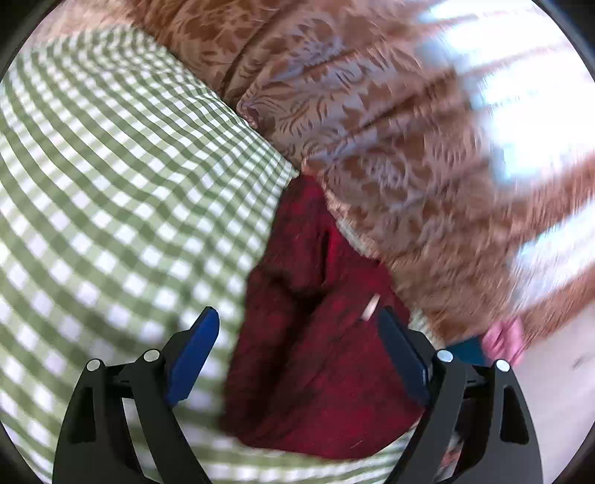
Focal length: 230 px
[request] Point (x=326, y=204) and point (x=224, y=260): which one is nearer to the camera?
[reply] point (x=224, y=260)
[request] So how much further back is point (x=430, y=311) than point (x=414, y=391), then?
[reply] 69.3cm
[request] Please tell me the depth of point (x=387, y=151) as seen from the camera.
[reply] 41.0cm
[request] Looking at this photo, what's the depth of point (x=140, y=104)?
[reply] 19.2cm
